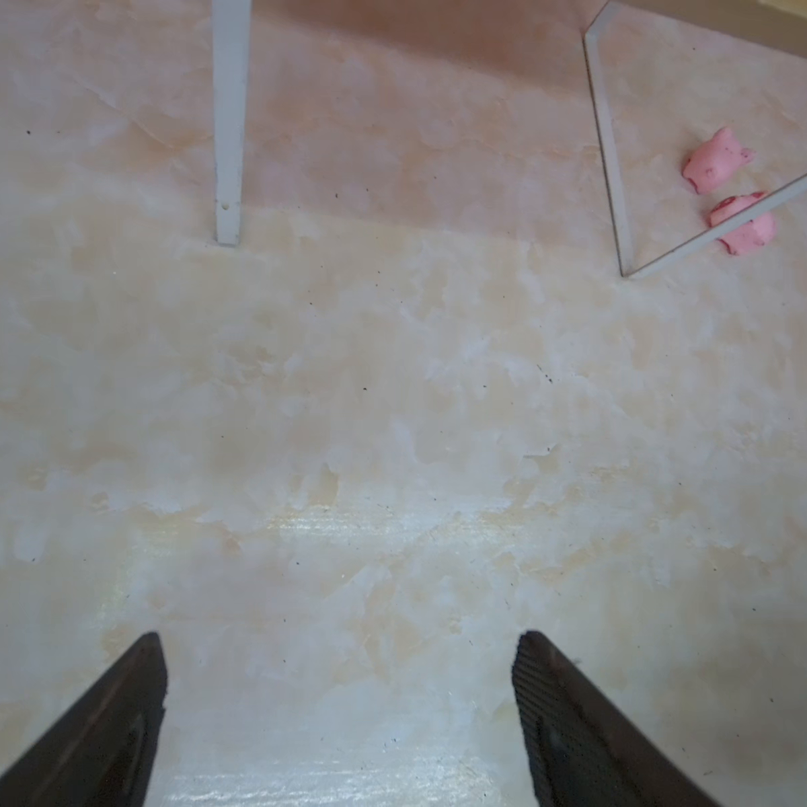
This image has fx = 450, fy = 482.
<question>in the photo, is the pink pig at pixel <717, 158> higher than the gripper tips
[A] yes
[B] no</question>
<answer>[A] yes</answer>
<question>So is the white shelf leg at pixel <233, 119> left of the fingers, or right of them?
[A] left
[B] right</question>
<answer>[A] left</answer>
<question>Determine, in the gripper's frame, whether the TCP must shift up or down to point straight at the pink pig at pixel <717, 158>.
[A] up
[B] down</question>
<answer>[A] up</answer>
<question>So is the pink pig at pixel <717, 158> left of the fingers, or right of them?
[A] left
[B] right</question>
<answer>[B] right</answer>
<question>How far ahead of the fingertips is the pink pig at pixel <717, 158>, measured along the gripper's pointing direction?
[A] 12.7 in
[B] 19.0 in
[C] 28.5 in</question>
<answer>[A] 12.7 in</answer>
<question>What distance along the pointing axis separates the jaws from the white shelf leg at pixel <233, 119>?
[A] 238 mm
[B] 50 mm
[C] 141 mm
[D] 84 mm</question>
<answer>[C] 141 mm</answer>
